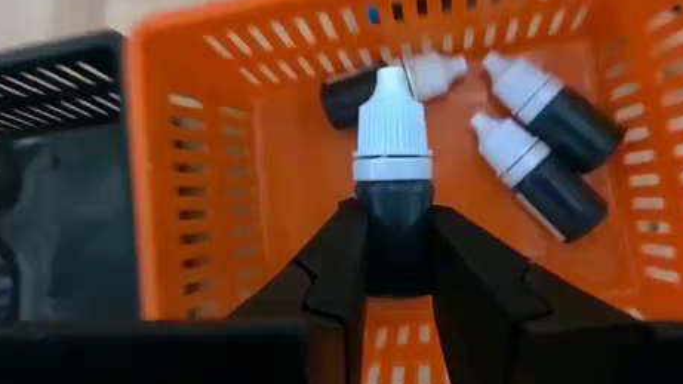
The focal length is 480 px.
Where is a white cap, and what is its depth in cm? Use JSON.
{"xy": [393, 153], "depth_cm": 9.9}
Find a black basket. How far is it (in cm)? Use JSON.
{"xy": [5, 248], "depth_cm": 20.3}
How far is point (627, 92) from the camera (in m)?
0.149
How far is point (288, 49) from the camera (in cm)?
15.4
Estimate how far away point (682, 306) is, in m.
0.129
